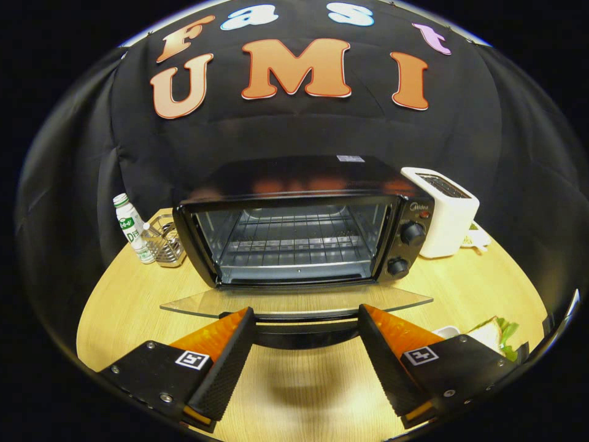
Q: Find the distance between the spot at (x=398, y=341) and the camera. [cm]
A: The depth is 8 cm.
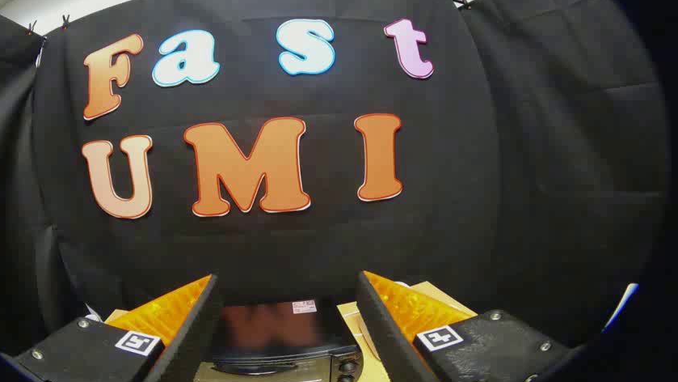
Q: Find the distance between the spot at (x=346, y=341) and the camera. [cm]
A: The depth is 38 cm.
